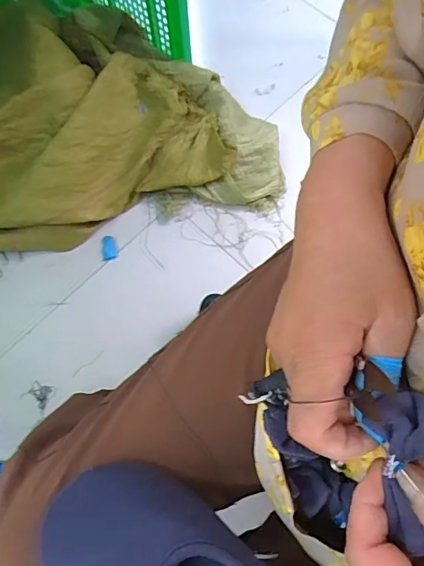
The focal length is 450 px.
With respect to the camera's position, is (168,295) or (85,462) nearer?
(85,462)

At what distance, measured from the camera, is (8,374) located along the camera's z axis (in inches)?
32.67

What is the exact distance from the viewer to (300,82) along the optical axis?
1084mm

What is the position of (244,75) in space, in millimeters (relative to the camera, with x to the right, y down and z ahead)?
(76, -491, 1116)

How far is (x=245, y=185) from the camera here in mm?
949

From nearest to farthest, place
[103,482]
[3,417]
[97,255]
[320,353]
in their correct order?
1. [320,353]
2. [103,482]
3. [3,417]
4. [97,255]

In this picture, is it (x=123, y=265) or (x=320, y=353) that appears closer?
(x=320, y=353)

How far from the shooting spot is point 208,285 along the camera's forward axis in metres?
0.887

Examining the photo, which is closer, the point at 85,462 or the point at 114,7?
the point at 85,462

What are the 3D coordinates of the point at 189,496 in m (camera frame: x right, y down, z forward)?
(-0.015, 0.146, 0.302)

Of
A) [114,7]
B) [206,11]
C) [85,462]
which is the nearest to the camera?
[85,462]

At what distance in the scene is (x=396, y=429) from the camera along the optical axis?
212mm

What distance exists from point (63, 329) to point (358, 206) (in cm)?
72.0

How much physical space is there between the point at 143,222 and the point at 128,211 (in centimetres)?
3.8

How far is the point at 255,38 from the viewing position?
1174 millimetres

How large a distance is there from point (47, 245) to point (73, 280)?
0.302 feet

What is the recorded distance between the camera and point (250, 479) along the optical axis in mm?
342

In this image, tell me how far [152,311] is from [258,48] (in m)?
0.734

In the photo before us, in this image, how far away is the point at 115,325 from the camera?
85.4 cm

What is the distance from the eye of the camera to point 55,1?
1.117 m

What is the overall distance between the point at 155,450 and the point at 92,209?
644 millimetres

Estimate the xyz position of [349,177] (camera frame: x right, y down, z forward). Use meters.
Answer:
(0.074, -0.057, 0.252)

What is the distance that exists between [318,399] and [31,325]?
2.529 ft
